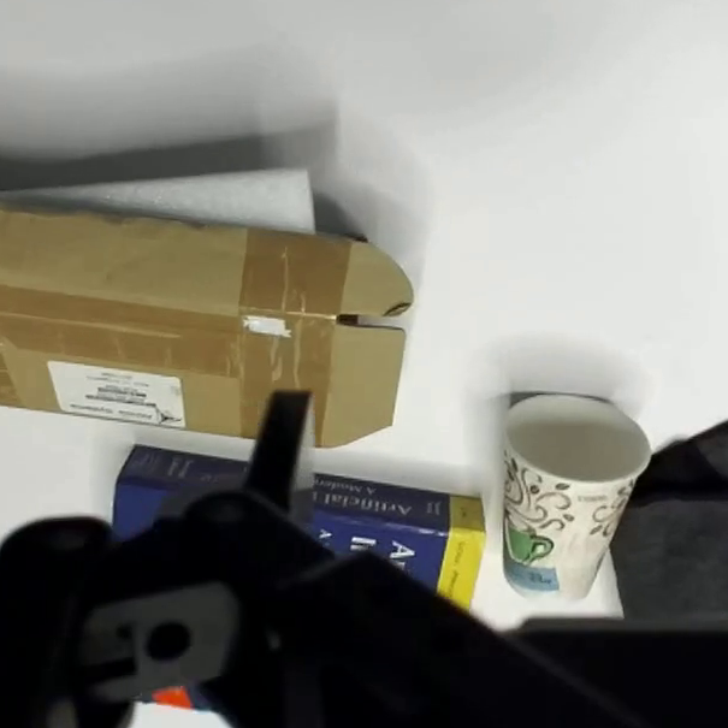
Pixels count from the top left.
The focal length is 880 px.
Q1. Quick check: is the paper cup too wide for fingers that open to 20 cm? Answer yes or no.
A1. No

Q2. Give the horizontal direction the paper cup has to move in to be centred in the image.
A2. Left

